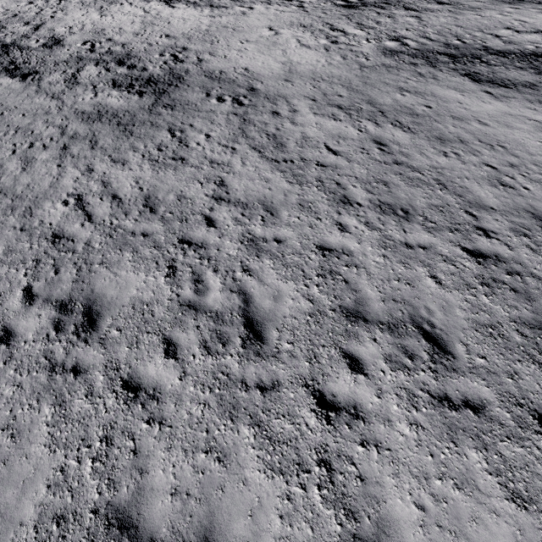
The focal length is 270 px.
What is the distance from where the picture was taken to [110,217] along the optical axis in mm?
8930

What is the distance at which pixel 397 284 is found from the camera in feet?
23.0

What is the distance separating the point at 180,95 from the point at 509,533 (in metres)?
18.9

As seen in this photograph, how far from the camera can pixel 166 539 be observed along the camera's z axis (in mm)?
4344

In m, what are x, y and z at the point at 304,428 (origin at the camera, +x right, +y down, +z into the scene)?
(0.64, 3.00, 5.18)

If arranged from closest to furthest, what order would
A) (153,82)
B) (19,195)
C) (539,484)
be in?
(539,484), (19,195), (153,82)

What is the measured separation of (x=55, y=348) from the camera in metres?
6.31

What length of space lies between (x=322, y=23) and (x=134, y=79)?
15.8 m

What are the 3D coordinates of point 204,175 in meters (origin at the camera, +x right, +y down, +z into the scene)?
(-2.48, -3.55, 10.10)

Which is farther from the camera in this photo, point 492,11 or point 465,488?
point 492,11

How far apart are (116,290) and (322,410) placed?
19.4ft

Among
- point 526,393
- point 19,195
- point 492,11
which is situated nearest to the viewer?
point 526,393

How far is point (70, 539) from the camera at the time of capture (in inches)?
173

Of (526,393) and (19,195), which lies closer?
(526,393)

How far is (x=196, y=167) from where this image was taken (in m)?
10.4

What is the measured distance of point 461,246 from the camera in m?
7.64

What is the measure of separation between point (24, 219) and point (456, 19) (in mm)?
30965

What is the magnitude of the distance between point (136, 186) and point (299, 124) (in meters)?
7.44

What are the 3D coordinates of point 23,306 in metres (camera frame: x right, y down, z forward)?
(-6.43, 0.91, 7.03)

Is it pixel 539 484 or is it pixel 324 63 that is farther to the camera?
pixel 324 63

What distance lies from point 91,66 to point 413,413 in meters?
25.0

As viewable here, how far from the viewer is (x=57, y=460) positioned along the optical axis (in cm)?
502

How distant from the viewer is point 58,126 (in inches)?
506
